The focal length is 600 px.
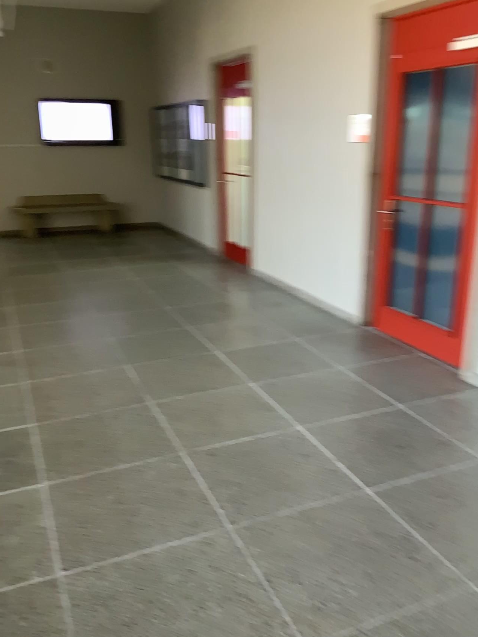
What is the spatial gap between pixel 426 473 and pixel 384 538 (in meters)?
0.57

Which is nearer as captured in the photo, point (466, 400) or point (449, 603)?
point (449, 603)

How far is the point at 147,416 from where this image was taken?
11.5 feet

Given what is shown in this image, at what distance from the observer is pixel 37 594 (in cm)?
216

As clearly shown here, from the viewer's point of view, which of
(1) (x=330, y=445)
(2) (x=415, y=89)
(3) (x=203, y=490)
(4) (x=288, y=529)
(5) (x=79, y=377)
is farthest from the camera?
(2) (x=415, y=89)

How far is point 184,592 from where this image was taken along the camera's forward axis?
7.09 ft

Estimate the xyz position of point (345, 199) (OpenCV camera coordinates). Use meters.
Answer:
(0.86, -0.96, 4.86)

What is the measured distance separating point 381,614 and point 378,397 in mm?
1805

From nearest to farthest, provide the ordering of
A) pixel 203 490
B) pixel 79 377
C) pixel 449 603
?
1. pixel 449 603
2. pixel 203 490
3. pixel 79 377

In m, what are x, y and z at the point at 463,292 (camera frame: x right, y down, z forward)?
(1.44, -0.16, 3.82)

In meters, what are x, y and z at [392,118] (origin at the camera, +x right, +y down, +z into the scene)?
(1.15, -1.50, 4.49)

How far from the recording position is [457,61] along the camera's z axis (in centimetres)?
378

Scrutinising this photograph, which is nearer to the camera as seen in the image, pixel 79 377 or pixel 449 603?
pixel 449 603

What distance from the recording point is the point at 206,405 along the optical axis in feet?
12.0

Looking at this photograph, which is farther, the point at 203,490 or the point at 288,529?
the point at 203,490

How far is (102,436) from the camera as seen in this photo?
3.27 m

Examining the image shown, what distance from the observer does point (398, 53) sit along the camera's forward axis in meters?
4.38

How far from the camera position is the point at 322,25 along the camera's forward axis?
4.74 m

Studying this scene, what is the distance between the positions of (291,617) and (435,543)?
0.71 meters

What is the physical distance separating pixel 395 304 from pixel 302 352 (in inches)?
39.4

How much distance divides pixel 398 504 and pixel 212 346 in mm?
2251

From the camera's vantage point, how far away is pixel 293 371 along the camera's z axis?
4.13 meters

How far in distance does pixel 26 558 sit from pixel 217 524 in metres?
0.77
